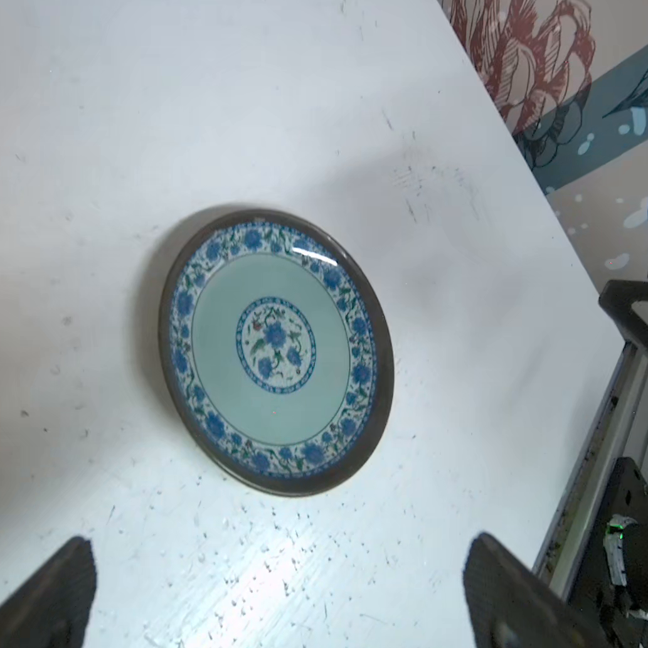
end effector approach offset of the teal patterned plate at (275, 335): 156 mm
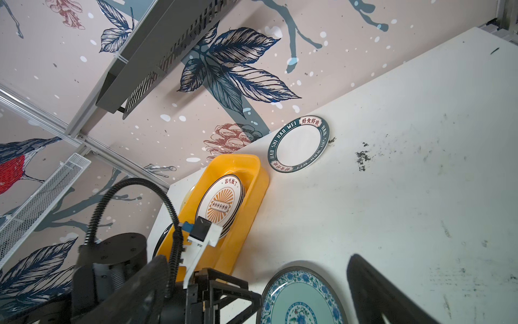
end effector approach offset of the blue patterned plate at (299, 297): 111 mm
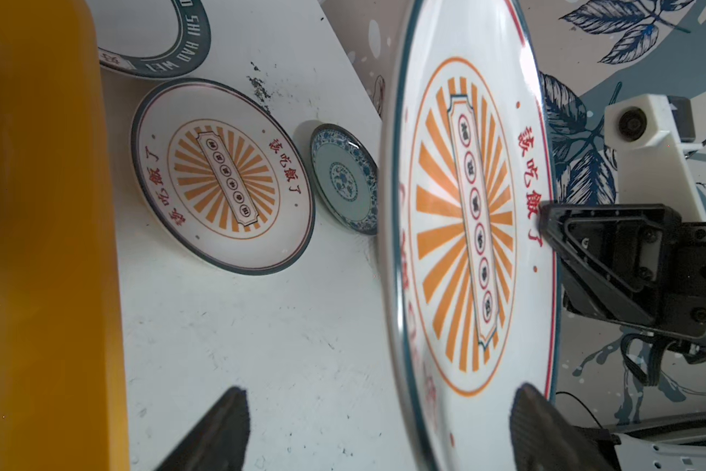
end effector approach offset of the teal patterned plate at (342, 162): 410 mm
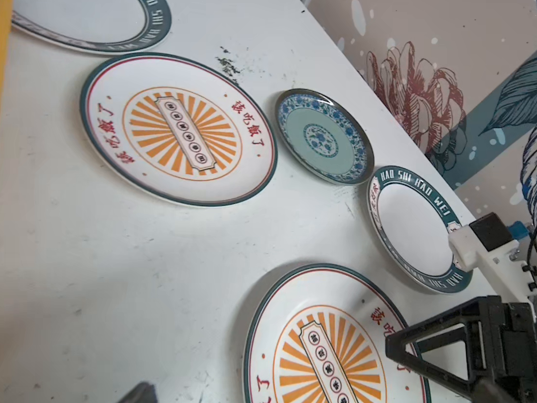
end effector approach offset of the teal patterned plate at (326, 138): 380 mm
